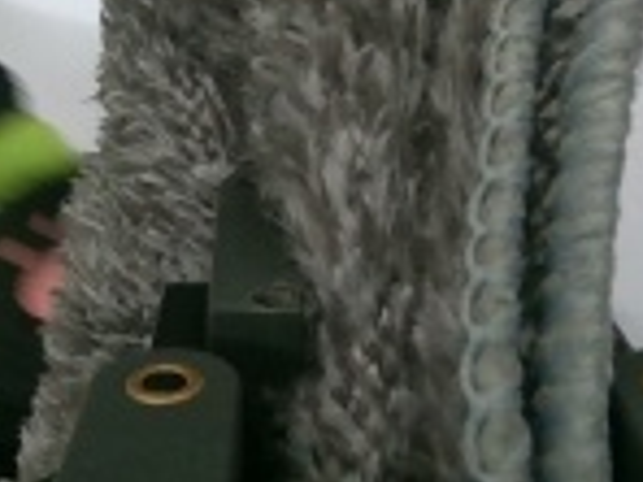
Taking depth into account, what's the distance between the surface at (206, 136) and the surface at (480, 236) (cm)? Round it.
4 cm.
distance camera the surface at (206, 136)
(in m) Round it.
0.10 m.
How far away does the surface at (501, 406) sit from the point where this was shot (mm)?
68 mm.
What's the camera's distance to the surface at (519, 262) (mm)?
72 mm.
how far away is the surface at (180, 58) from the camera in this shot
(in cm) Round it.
11 cm.
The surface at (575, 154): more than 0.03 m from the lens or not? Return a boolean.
True
